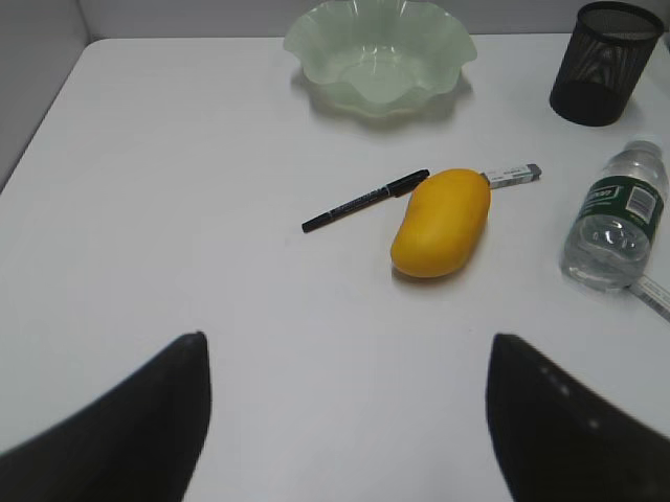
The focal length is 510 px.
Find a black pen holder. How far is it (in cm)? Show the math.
Position in the image: (604, 64)
Opposite edges: (567, 44), (638, 81)
Size in the image = sqrt((638 - 567)^2 + (81 - 44)^2) = 80 px
Real size ≈ 7.9 cm
Depth = focal length * real size / size in the image = 510 * 7.9 / 80 = 50.4 cm
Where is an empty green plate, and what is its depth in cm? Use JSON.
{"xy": [379, 54], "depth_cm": 65.7}
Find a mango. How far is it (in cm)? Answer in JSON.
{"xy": [442, 222], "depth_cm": 40.1}
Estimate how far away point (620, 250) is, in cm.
39.4
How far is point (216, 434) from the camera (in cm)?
34.7
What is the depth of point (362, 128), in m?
0.568
